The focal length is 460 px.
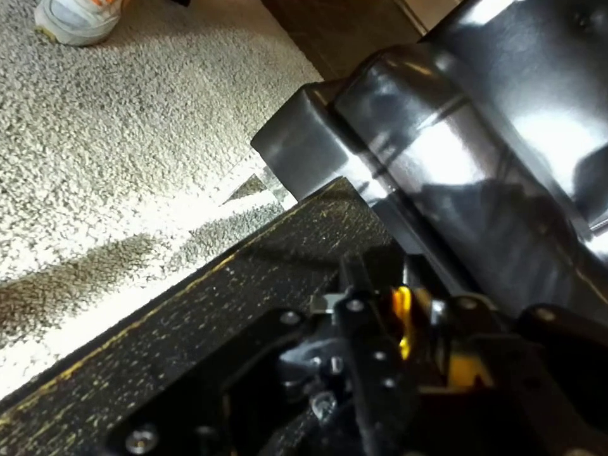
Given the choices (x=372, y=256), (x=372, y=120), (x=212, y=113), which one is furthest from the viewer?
(x=212, y=113)

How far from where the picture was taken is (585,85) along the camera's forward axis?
39.32 inches

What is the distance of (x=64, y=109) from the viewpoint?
0.720 m

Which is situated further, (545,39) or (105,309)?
(545,39)

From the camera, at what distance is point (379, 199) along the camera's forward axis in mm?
681

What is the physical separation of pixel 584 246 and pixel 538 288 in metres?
0.096

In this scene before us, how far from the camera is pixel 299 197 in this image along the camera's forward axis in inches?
29.33

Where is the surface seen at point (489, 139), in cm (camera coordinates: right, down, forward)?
(25.5, -12.2, 64.2)

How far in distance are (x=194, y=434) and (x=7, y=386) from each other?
0.508m

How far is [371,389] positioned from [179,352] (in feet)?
0.316

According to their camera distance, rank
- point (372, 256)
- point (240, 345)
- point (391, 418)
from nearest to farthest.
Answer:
point (391, 418) < point (240, 345) < point (372, 256)

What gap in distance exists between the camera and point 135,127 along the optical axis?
80.0 cm

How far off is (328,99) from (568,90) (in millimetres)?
641

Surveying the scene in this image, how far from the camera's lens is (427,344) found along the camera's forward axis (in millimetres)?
139

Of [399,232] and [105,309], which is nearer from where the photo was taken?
[105,309]

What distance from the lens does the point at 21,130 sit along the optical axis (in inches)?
25.64

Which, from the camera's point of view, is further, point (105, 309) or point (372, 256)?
point (105, 309)

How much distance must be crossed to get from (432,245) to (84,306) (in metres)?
0.478

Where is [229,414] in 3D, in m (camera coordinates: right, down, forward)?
(-0.015, 0.037, 0.091)

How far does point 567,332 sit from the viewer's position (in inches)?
4.40

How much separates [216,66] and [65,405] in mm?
1044

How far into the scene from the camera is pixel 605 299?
2.060 feet

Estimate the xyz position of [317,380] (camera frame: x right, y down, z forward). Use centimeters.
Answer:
(0.4, 4.0, 12.2)
